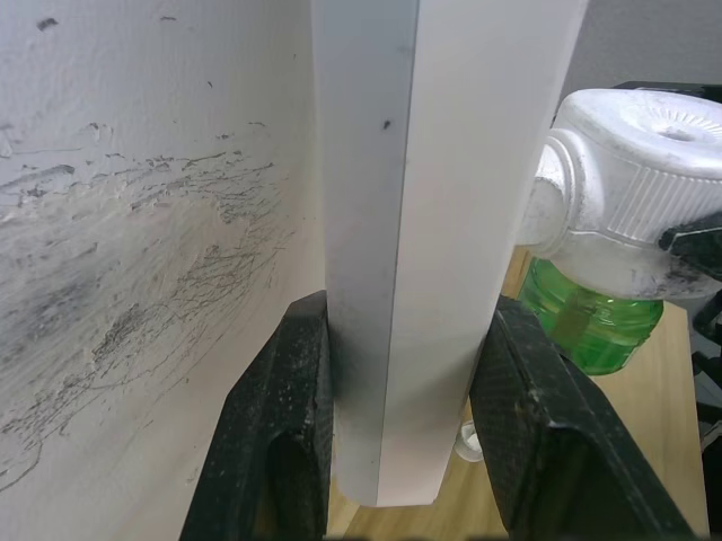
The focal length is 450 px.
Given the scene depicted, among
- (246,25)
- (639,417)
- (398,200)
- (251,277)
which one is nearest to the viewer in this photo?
(398,200)

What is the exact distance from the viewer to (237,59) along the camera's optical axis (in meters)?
0.154

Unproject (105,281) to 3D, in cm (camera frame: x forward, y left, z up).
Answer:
(14.2, 8.0, -0.4)

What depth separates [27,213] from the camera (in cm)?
10.9

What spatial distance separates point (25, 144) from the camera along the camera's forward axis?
4.01 inches

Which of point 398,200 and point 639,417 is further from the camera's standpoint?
point 639,417

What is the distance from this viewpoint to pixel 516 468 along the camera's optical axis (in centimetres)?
6.6

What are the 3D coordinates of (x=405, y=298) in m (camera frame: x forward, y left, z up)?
(0.068, -0.008, -0.005)

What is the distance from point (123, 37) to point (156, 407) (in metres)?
0.160

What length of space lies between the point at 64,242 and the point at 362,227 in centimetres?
9.9

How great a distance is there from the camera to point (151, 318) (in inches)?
6.83

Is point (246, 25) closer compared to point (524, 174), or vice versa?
point (524, 174)

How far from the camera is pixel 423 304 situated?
0.227 feet

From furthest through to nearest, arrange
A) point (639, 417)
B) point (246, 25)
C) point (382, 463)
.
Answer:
point (639, 417), point (246, 25), point (382, 463)

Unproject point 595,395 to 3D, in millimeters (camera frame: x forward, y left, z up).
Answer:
(63, -34, -18)

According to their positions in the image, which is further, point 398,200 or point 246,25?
point 246,25

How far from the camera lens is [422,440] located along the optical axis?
0.303 feet

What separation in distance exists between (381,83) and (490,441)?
59 mm

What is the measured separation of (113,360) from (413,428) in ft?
0.415

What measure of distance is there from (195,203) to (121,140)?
4.3 cm

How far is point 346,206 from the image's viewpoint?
6.3cm

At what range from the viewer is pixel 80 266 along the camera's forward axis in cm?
13.0
